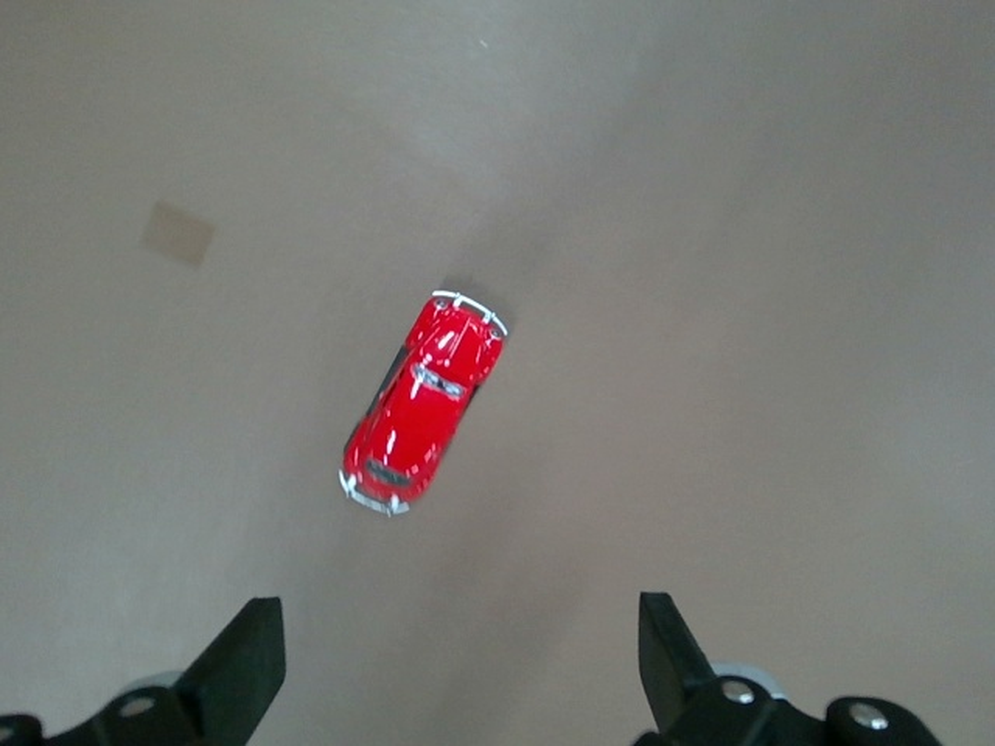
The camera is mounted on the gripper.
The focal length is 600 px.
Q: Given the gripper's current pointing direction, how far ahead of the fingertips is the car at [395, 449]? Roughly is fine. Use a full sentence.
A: The approach depth from the fingertips to the car at [395, 449] is about 13 centimeters.
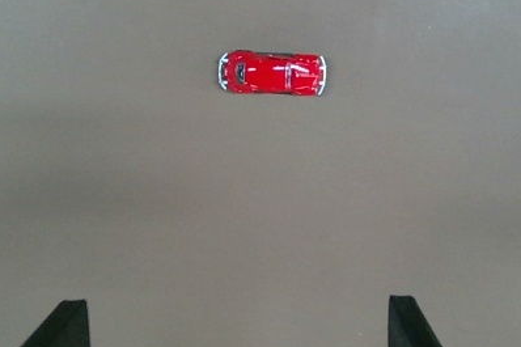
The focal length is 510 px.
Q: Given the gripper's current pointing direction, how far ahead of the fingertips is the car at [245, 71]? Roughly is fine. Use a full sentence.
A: The approach depth from the fingertips to the car at [245, 71] is about 39 centimeters.
